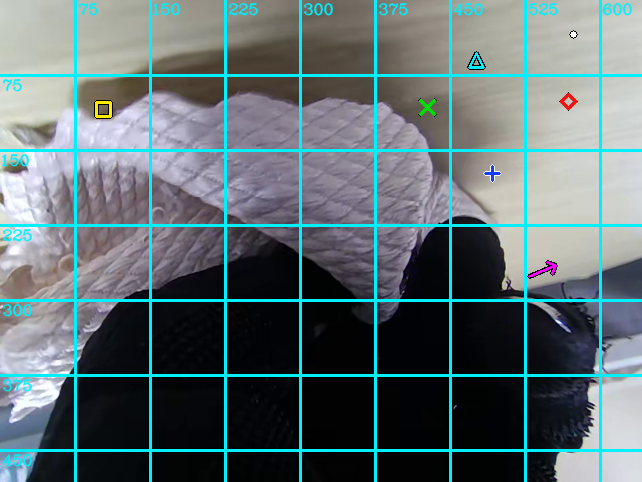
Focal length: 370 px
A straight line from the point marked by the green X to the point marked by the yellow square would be 7 centimeters long.
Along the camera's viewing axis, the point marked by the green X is 9 centimeters out.
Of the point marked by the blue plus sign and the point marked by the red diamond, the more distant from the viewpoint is the point marked by the blue plus sign.
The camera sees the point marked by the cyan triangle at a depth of 8 centimeters.
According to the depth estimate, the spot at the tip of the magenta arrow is 40 centimeters from the camera.
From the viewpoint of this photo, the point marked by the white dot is 8 centimeters away.
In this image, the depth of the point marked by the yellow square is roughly 6 centimeters.
